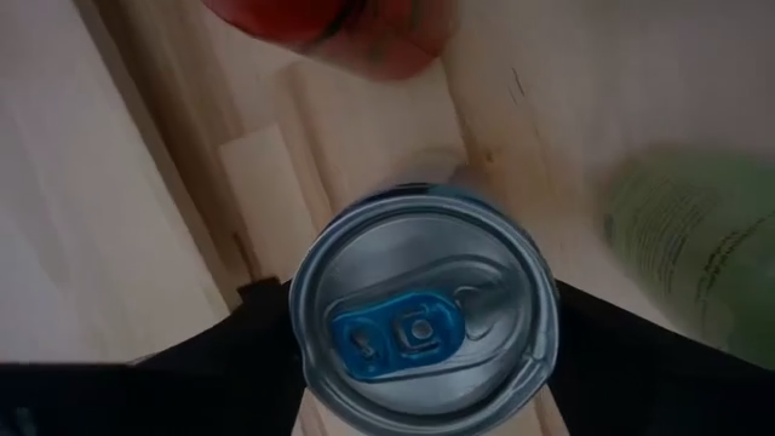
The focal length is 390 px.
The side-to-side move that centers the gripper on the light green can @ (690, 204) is 8.0 centimetres to the right.
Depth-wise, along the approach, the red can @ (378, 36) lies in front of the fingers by 3.4 centimetres.
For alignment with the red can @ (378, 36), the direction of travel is left.
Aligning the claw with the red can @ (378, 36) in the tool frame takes 1.4 centimetres to the left and 6.8 centimetres up.
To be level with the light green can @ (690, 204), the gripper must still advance 1.5 centimetres.
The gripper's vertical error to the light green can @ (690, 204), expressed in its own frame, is 2.1 centimetres up.
